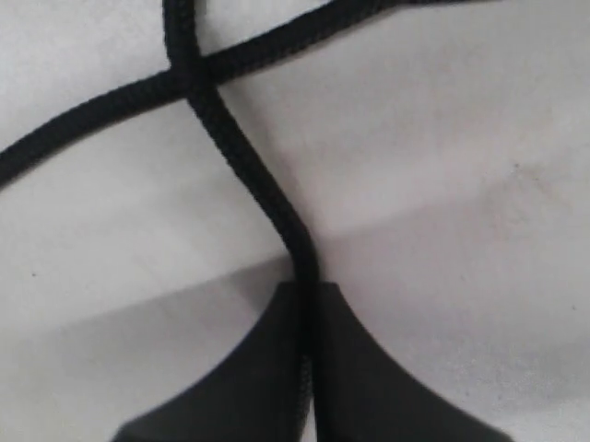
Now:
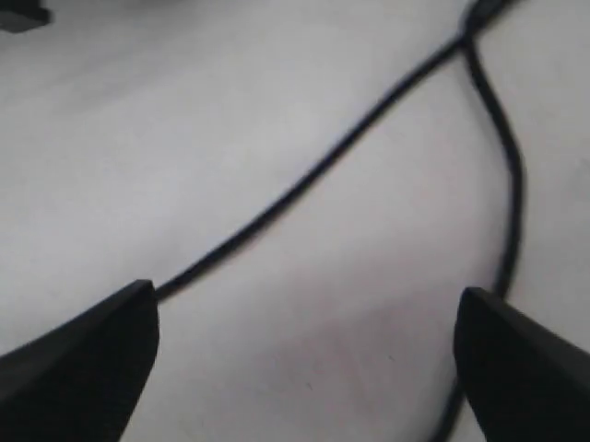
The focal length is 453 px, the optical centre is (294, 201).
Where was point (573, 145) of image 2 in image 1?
[515, 133]
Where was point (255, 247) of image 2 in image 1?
out of view
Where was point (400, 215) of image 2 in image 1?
[170, 248]
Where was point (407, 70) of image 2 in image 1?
out of view
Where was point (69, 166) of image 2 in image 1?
out of view
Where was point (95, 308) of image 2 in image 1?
on the gripper
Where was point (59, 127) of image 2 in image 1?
out of view
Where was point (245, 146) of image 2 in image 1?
out of view
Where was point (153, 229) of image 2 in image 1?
out of view
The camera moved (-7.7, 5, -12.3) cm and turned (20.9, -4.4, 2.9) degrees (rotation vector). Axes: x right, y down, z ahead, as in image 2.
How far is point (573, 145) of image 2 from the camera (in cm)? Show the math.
In image 1: (515, 133)
Lens distortion: small
Corrected for the turn = (515, 133) rotated by (-20.9, 4.4, -2.9) degrees = (562, 288)
Disparity in y = 288 − 145 = 143 px
Pixels from centre = 288 − 201 = 87 px
Depth = (focal length × move down − pixels from centre × move ahead) / disparity = (453 × 5 − 87 × (-12.3)) / 143 = (2265 − (-1070.1)) / 143 = 3335.1 / 143 = 23.3 cm
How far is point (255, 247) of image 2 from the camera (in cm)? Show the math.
In image 1: out of view, so can't triangulate
Depth by eye ≈ 23.7 cm
